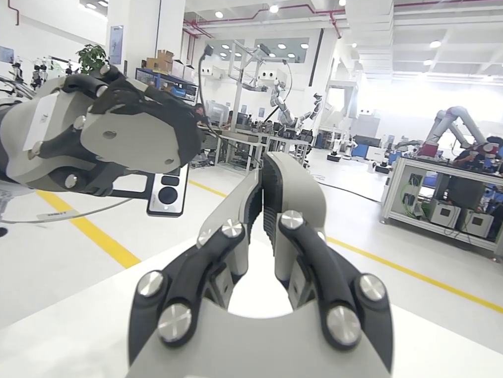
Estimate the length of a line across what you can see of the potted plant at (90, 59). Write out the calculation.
Real size ≈ 52.4 cm
Opposite edges: (79, 63), (105, 54)
Size in the image = √((105 - 79)² + (63 - 54)²) = 28 px
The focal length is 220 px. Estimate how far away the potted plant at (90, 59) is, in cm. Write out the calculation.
Distance = focal length · real size / size in the image = 220 · 52.4 / 28 = 411.7 cm
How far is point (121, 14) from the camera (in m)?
4.150
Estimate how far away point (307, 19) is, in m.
6.052
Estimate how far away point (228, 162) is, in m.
4.635
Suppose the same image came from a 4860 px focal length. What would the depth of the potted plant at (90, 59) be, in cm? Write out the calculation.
Distance = focal length · real size / size in the image = 4860 · 52.4 / 28 = 9095.1 cm
